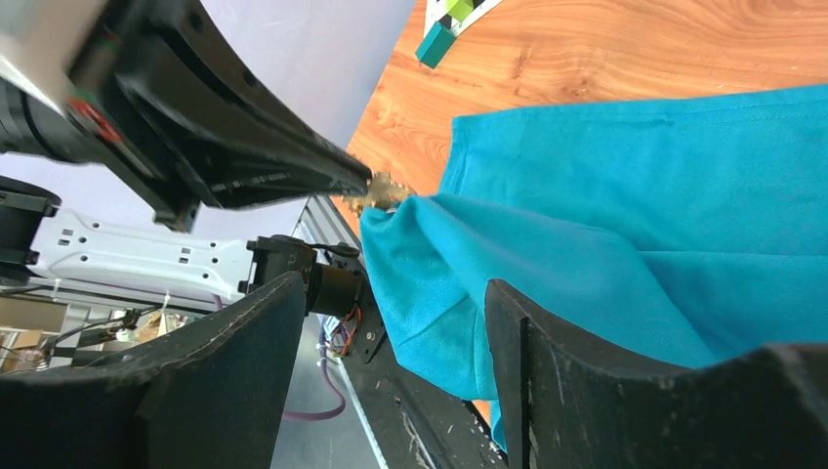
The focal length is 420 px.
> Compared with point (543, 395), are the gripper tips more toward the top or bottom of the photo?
top
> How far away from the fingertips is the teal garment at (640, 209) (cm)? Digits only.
21.6
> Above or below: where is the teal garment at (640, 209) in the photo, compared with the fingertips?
above
